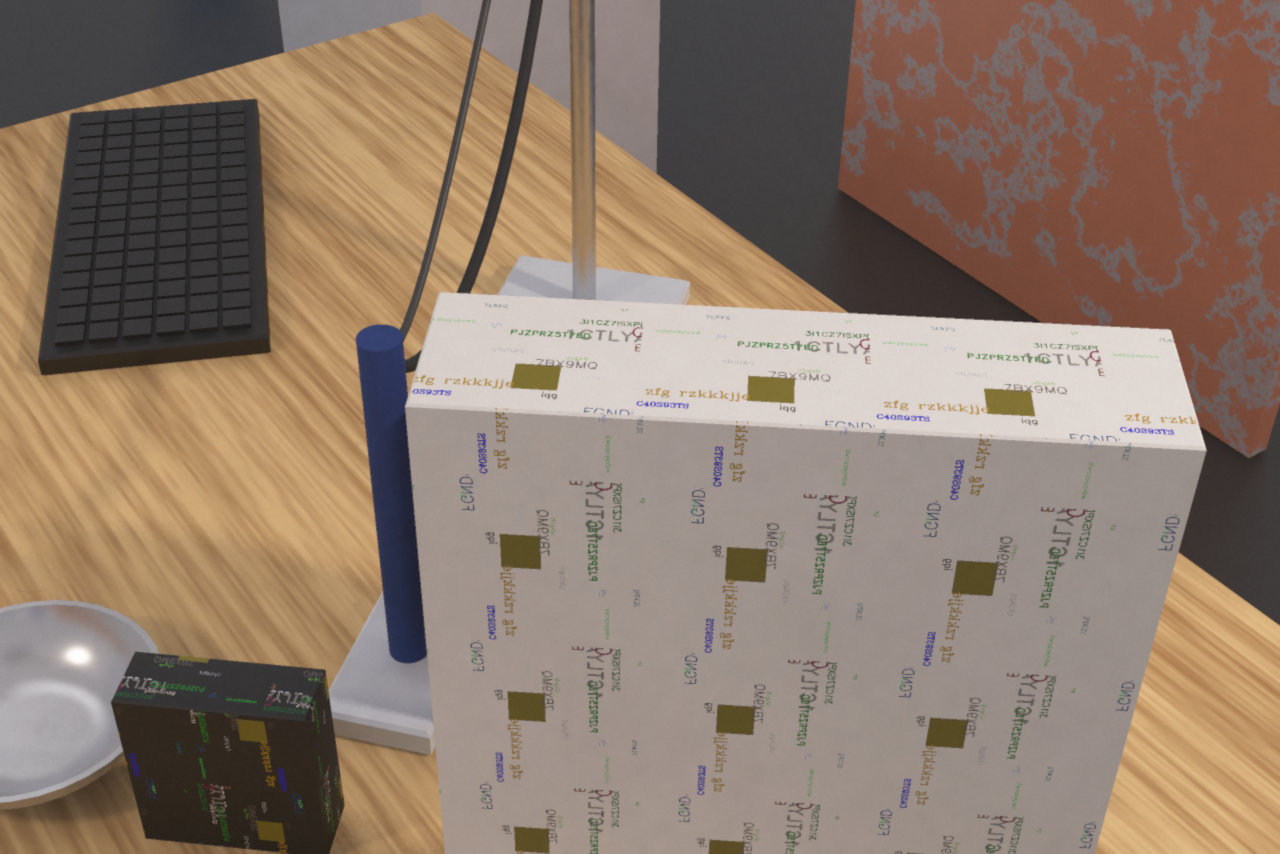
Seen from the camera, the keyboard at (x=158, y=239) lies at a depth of 1.087 metres.
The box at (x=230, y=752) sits 0.694 metres from the camera.
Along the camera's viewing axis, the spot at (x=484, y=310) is 0.510 metres out.
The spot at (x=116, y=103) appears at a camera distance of 1.257 metres.
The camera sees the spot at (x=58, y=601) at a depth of 0.807 metres.
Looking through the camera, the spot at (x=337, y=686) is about 0.787 metres away.
